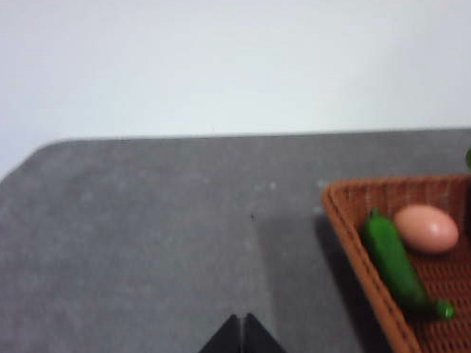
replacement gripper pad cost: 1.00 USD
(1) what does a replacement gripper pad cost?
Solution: It costs 1.00 USD.
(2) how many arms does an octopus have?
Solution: Eight
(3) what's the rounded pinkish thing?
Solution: It looks like an egg or an egg-shaped toy, though the blur makes it hard to be sure.
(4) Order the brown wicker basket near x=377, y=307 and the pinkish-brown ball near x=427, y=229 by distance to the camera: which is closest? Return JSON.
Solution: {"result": "brown wicker basket"}
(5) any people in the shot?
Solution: No, nobody in view.
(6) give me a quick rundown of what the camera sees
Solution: A dark grey speckled surface fills most of the view, with a plain pale background behind it. On the right there's a reddish-brown container holding a long green item and a rounded pinkish one, and it's cut off by the edge of the photo. A dark gripper tip shows at the bottom.
